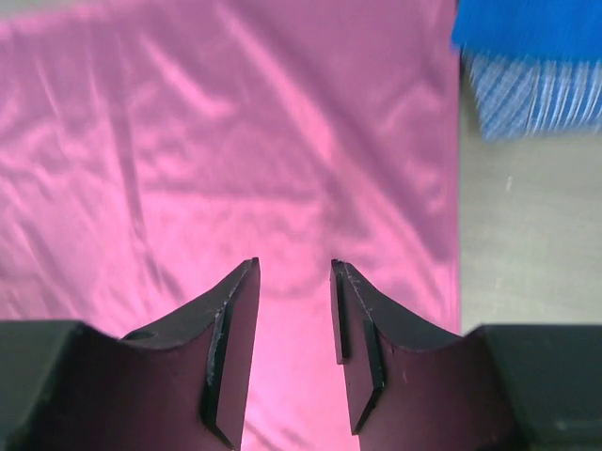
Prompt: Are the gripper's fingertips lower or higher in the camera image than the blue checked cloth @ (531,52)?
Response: Lower.

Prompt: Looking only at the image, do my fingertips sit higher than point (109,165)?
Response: No.

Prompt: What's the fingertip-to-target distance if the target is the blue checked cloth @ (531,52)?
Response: 0.164 metres.

